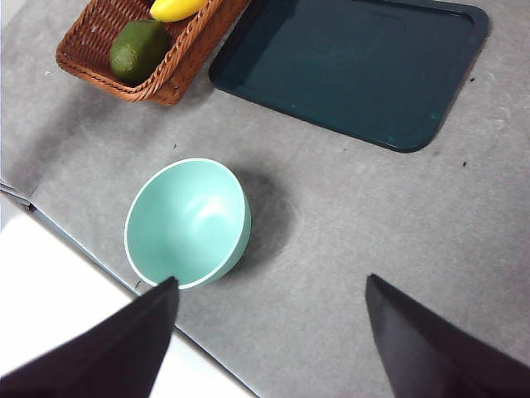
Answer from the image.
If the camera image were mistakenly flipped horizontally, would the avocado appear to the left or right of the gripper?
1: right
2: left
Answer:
1
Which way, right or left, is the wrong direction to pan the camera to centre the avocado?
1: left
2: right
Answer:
2
